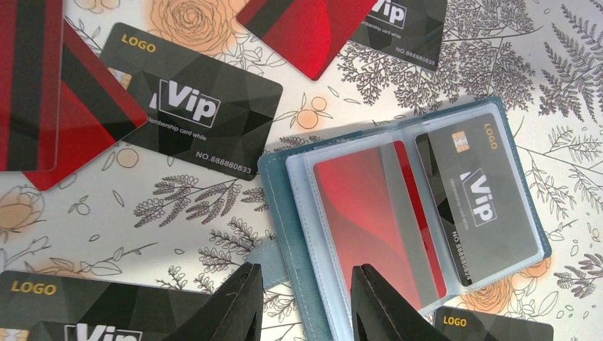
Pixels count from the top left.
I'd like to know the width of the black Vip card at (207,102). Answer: Just about 7.4 centimeters.
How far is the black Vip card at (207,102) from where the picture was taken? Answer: Around 15.2 centimeters.
